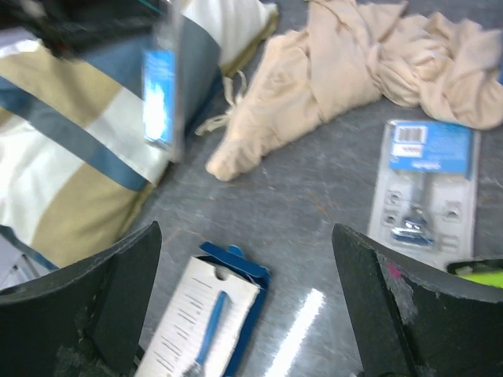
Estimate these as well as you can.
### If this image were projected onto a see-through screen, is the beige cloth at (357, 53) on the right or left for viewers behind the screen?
Left

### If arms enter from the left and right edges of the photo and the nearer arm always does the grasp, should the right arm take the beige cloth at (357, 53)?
Yes

